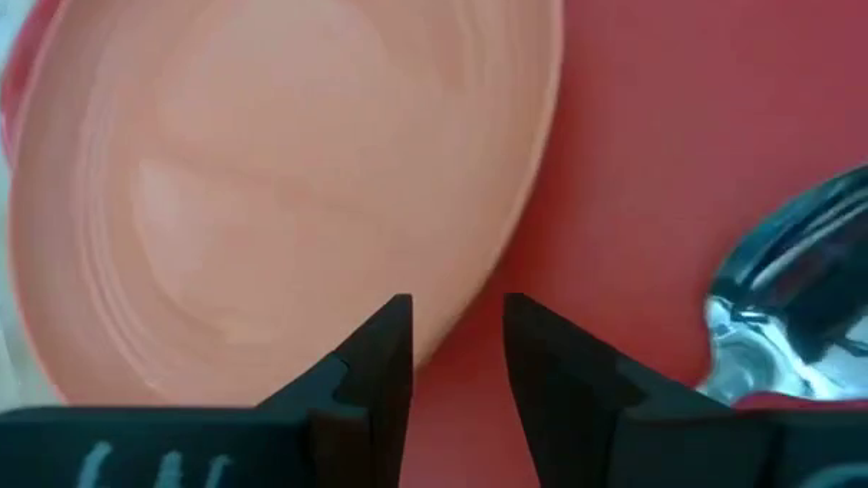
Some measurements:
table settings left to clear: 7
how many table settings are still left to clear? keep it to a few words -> 7 table settings
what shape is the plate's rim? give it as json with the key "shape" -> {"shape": "round"}
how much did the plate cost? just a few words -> can't tell from the photo
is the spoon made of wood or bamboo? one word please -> metal
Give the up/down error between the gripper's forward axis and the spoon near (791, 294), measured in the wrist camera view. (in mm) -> 4 up
